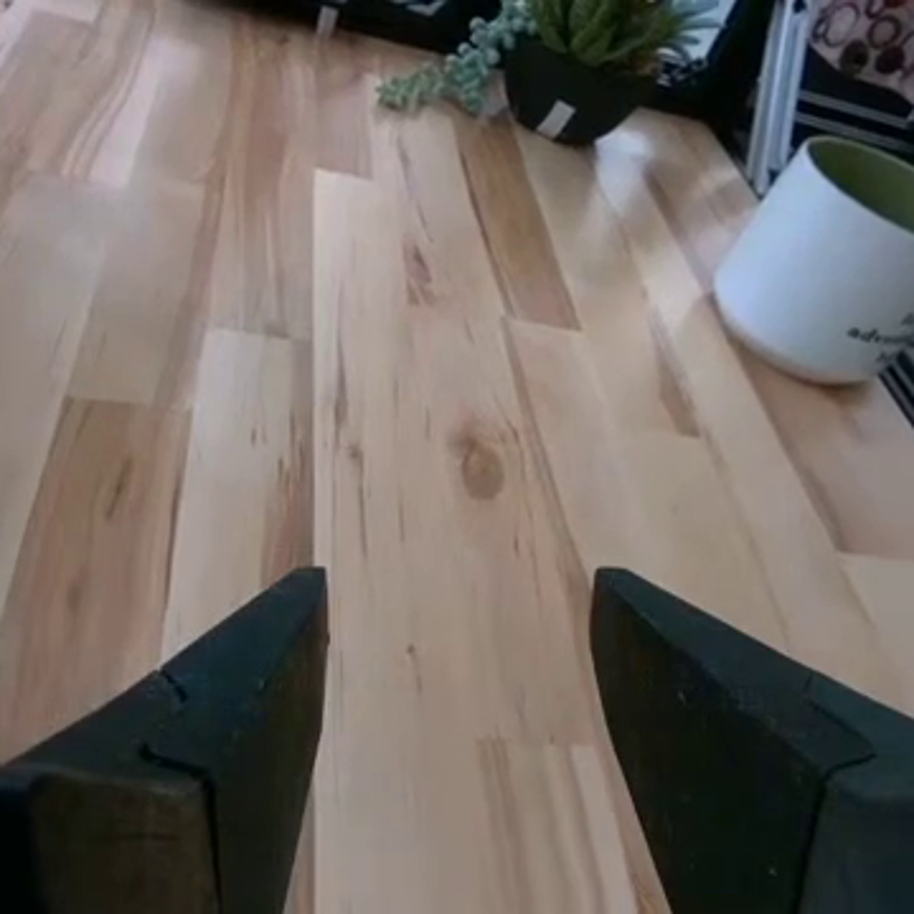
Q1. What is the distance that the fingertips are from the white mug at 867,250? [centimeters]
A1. Looks like 34.7 cm.

